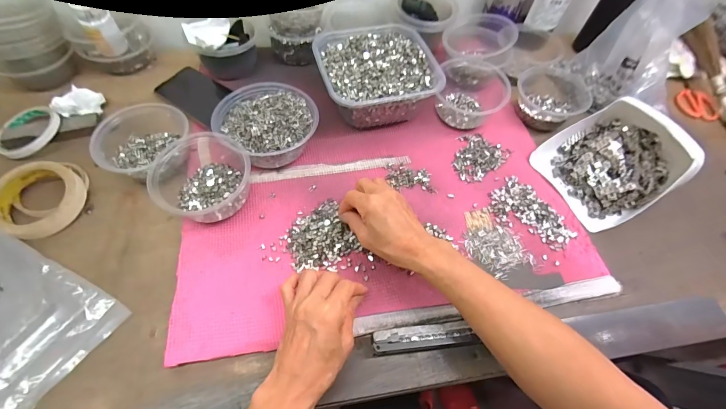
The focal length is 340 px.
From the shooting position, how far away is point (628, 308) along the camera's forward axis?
0.406m

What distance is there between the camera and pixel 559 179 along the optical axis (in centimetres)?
49.9

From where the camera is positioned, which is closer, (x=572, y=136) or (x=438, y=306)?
(x=438, y=306)

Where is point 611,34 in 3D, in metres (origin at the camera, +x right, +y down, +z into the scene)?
(0.405, -0.276, 0.550)

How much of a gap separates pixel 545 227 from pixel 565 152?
0.482 ft

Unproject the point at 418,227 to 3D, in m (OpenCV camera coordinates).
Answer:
(0.060, 0.025, 0.365)

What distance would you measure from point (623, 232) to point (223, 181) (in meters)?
0.541

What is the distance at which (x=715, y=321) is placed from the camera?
41.1cm

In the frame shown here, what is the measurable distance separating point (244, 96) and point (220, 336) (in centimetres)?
32.2

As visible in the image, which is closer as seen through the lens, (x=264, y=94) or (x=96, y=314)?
(x=96, y=314)

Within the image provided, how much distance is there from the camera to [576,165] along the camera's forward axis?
0.497 meters

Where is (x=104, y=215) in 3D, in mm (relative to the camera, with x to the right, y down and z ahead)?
(-335, 15, 437)

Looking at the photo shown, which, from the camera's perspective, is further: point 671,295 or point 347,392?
point 671,295

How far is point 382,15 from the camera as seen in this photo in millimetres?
604

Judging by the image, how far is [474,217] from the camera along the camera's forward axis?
1.503ft

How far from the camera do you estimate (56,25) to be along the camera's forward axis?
1.678 feet

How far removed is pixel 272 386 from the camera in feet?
0.981

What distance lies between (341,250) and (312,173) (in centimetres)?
12.6

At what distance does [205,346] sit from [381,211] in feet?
0.764

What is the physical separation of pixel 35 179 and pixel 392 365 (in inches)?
20.16

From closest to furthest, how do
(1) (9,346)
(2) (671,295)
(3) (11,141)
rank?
(1) (9,346) < (2) (671,295) < (3) (11,141)

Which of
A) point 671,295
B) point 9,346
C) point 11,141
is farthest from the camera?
point 11,141

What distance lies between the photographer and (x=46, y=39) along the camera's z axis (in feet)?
1.620
